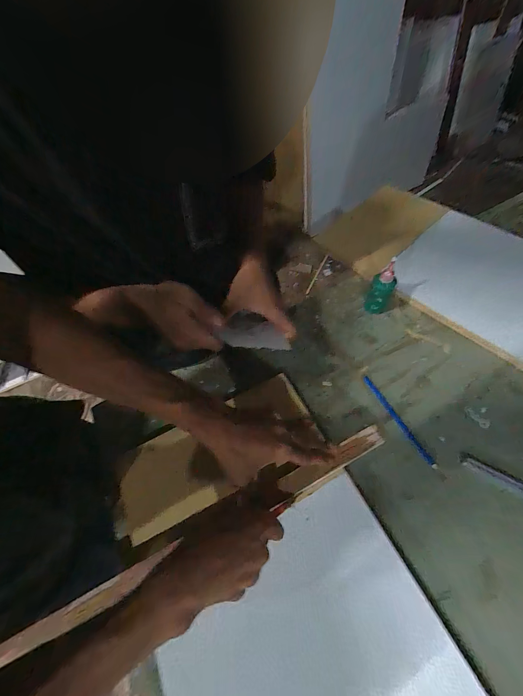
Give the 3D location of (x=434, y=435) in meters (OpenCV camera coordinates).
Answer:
(0.265, 0.134, 0.417)

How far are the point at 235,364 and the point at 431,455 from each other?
0.34 m

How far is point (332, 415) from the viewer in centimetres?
45.0

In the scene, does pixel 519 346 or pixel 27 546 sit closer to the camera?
pixel 27 546

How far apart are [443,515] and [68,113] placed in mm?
570

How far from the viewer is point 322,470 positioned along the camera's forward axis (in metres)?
0.37

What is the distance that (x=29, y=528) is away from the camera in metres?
0.36

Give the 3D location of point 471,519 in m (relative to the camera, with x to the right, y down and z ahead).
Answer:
(0.274, 0.225, 0.355)

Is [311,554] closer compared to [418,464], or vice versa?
[311,554]

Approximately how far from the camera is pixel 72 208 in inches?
10.77

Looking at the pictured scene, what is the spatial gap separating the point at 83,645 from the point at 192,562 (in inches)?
3.49

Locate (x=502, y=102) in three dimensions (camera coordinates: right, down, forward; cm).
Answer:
(162.3, -166.1, 183.4)

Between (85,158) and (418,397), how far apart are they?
0.52 metres

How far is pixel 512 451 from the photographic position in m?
0.39

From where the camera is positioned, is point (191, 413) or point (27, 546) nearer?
point (191, 413)

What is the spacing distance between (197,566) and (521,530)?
0.40m

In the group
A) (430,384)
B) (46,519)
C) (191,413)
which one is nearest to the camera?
(191,413)

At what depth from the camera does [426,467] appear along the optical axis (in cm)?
39.4

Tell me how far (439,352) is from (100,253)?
21.54 inches

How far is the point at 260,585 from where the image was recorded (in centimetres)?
34.0

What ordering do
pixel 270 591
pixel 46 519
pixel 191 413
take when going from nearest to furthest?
pixel 191 413, pixel 270 591, pixel 46 519

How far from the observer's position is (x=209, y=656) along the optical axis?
313 mm

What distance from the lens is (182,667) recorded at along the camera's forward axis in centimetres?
31.0
